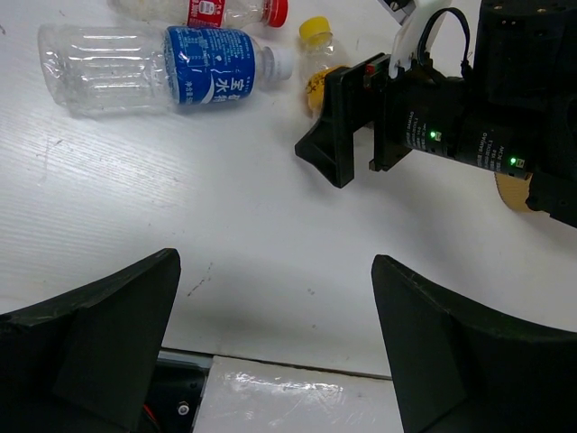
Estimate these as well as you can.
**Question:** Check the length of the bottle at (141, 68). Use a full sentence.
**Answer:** Tip to tip, the bottle at (141, 68) measures about 8.7 in.

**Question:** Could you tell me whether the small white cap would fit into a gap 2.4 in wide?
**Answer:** Yes.

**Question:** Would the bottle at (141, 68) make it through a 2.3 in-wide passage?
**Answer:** No.

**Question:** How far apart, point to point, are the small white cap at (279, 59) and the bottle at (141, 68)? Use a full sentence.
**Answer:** As the crow flies, the small white cap at (279, 59) to the bottle at (141, 68) is 5.2 in.

